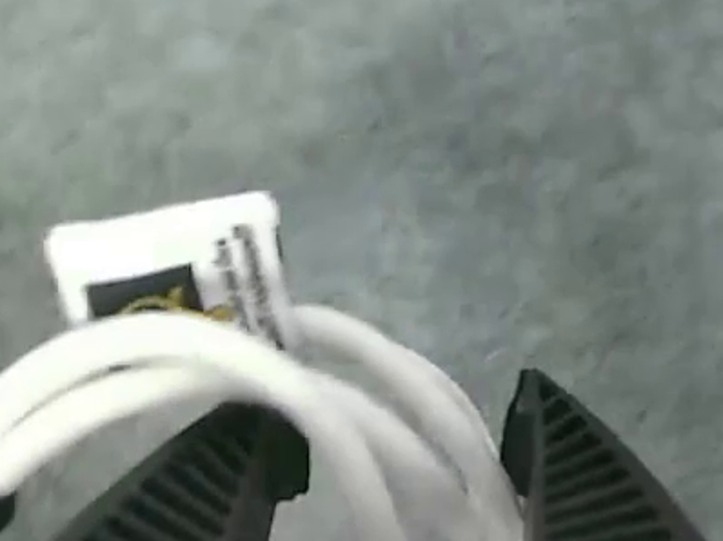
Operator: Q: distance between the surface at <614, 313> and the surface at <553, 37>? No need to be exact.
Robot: 0.09 m
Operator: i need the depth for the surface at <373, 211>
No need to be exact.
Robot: 0.25 m
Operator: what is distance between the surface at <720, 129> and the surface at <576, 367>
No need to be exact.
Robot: 0.08 m
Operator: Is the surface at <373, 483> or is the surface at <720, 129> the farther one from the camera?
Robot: The surface at <720, 129>
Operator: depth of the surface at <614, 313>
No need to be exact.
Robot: 0.23 m
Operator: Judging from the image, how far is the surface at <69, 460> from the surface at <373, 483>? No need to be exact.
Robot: 0.16 m
